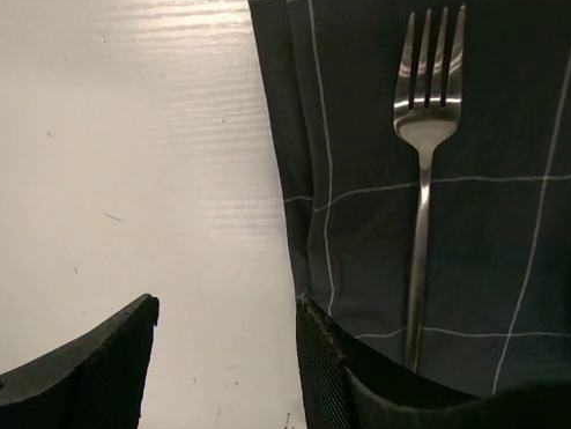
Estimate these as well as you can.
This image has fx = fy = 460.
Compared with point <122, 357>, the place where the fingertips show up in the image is higher.
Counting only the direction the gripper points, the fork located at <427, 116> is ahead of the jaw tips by 0.083 m.
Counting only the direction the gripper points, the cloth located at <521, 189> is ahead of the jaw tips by 0.065 m.
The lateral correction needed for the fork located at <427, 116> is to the right.
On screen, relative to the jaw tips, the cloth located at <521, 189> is higher.
